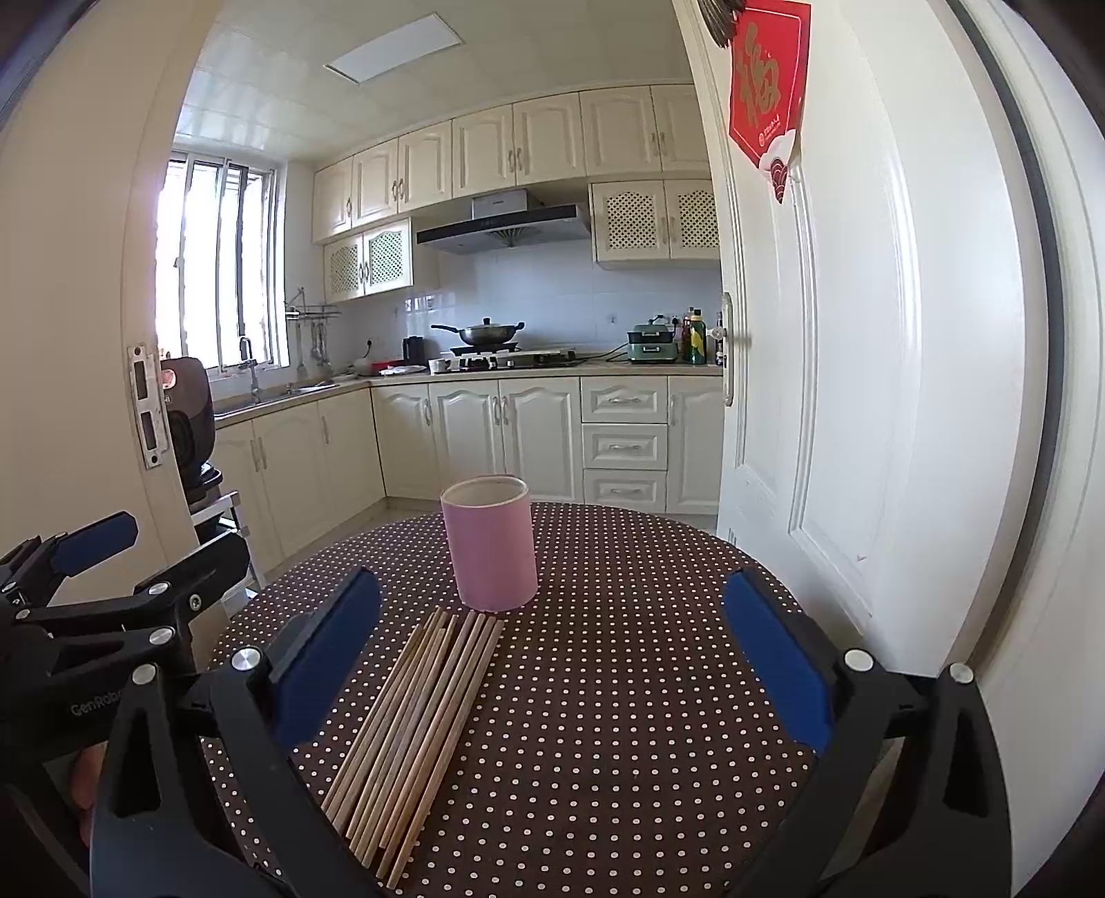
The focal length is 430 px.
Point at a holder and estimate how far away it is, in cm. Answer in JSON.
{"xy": [490, 543], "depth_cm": 35.0}
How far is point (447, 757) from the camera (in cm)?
20.8
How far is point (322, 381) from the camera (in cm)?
241.0
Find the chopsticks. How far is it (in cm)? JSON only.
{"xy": [414, 732], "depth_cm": 22.5}
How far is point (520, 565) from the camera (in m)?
0.369
